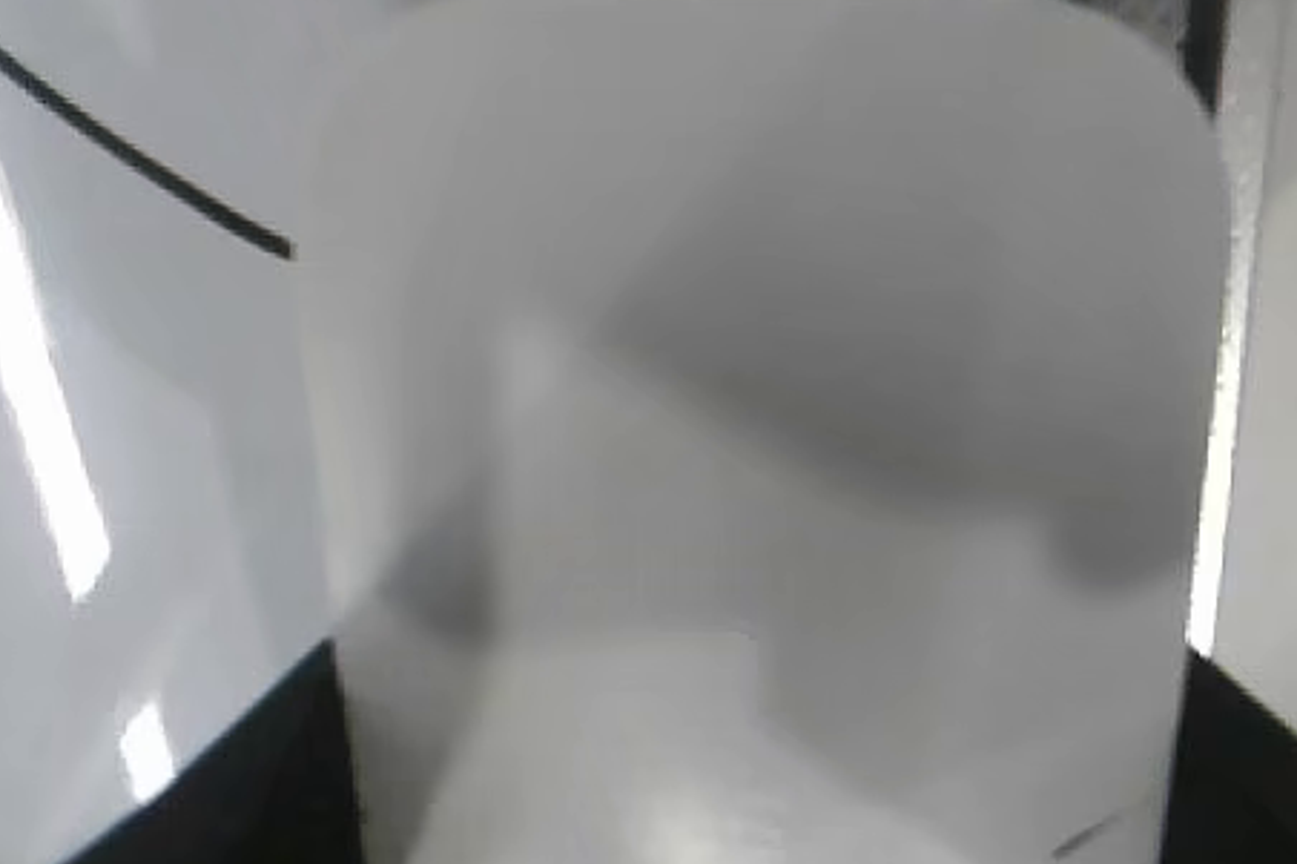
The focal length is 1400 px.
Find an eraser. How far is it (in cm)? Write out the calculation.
Position in the image: (758, 543)
Endpoints: (340, 579), (1186, 579)
Span in pixels = 1186 - 340 = 846 px
Actual span ≈ 5.7 cm
Depth = focal length × actual span / span in pixels = 1400 × 5.7 / 846 = 9.4 cm
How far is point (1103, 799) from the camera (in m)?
0.100
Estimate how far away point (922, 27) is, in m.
0.083
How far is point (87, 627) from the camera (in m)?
0.166
